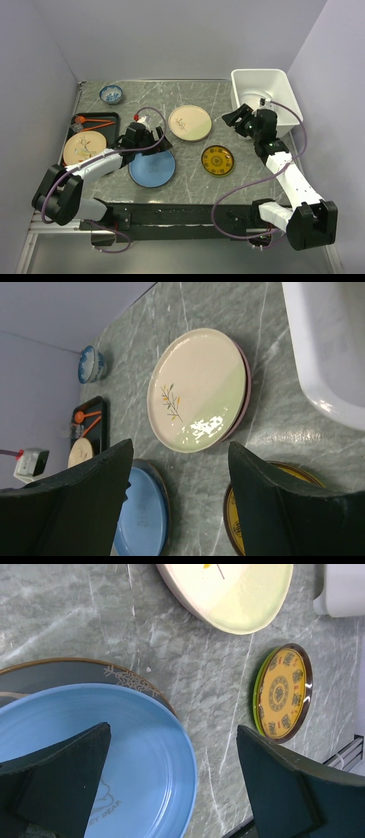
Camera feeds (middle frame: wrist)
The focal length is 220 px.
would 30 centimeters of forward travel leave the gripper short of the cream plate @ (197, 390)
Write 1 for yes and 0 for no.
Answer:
0
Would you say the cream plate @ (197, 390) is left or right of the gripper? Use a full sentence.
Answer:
In this image, the cream plate @ (197, 390) sits on the gripper's right.
